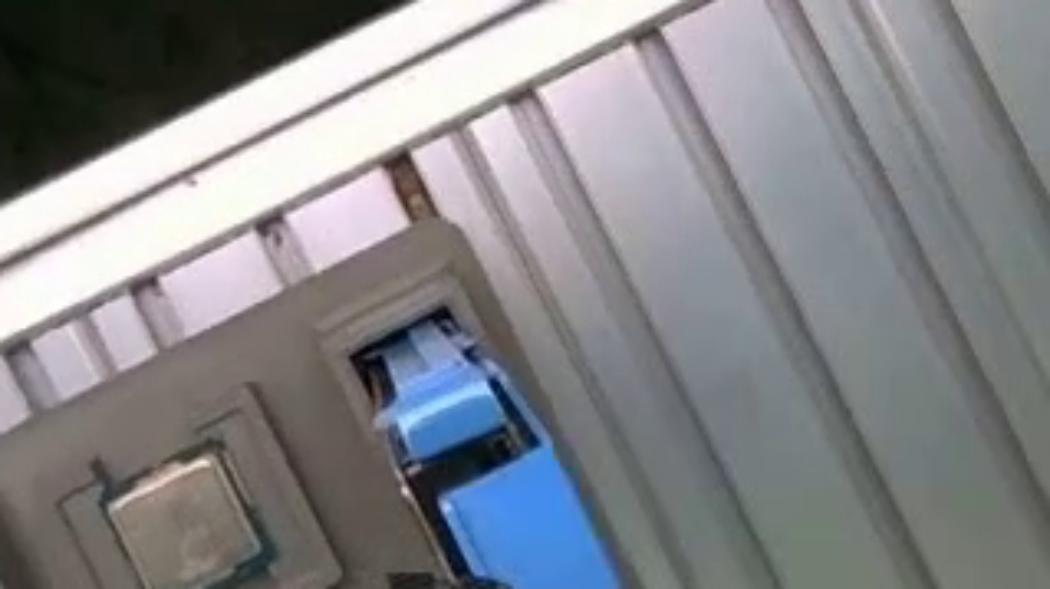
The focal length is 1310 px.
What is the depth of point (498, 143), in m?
0.372
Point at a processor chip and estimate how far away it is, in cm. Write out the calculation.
Position in the image: (182, 521)
Opposite edges: (128, 558), (243, 501)
Size in pixels = sqrt((243 - 128)^2 + (558 - 501)^2) = 128 px
Physical size: about 3.4 cm
Distance = focal length * physical size / size in pixels = 1310 * 3.4 / 128 = 34.8 cm
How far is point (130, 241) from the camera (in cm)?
37.0
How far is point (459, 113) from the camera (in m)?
0.372
